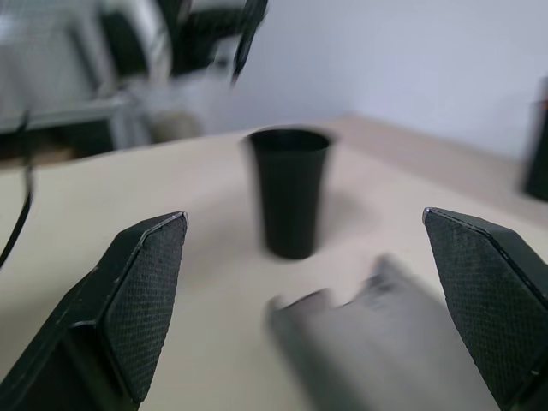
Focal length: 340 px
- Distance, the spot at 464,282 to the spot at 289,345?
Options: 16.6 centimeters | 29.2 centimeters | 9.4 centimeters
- 16.6 centimeters
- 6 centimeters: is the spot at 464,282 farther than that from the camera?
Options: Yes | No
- Yes
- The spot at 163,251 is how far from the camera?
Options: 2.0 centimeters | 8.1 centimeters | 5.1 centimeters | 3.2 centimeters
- 8.1 centimeters
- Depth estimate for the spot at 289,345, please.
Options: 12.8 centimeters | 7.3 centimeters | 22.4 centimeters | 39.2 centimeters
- 22.4 centimeters
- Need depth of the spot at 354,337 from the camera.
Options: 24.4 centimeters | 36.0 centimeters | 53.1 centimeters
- 24.4 centimeters
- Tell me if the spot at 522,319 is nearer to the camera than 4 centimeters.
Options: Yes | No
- No
